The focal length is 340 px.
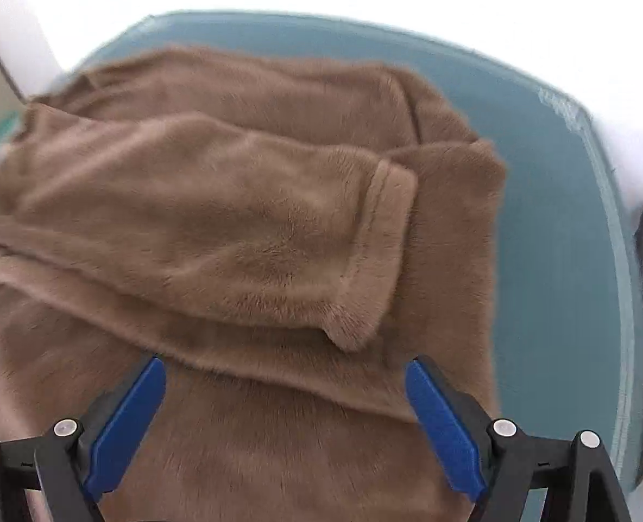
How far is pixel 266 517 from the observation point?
13.7 cm

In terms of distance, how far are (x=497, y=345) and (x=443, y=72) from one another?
32.0 centimetres

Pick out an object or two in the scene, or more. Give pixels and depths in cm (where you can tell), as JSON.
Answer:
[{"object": "teal worktop", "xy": [566, 221]}, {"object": "brown fleece garment", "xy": [225, 221], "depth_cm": 18.2}]

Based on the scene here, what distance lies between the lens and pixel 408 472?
0.498 feet

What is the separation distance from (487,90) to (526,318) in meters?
0.284

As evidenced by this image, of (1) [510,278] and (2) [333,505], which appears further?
(1) [510,278]

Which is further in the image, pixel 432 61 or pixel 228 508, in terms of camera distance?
pixel 432 61

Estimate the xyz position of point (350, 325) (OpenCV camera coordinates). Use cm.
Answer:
(1.4, 3.1, 16.0)

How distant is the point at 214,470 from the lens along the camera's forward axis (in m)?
0.147

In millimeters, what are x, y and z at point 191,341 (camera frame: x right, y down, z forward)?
(-71, 45, 171)

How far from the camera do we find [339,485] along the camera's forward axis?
5.83 inches

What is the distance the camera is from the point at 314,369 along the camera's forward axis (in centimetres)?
16.7

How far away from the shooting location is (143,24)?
42.4 cm

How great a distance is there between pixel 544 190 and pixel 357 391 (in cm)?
25.7

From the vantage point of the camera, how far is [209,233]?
18.1 cm

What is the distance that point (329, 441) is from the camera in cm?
16.0

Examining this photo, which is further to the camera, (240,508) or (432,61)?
(432,61)

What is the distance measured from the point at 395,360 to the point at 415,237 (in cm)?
7.0
